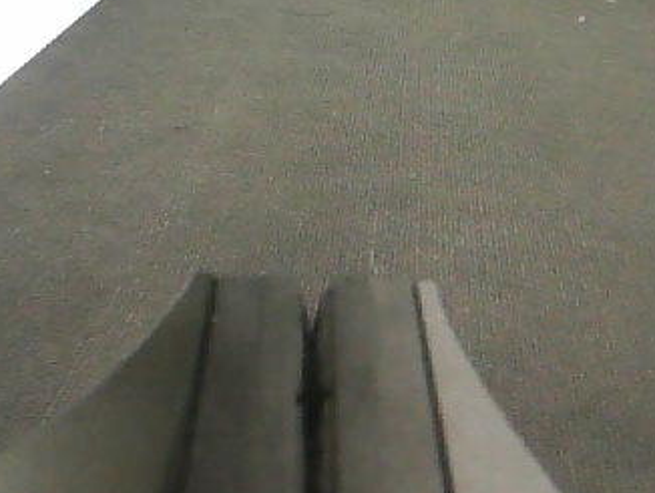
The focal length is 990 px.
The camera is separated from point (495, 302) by 396 millimeters.
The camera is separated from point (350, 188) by 480 millimeters.
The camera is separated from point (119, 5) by 767 millimeters.
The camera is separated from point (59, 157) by 497 millimeters.
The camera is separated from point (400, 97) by 593 millimeters.
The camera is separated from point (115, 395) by 92 millimeters.
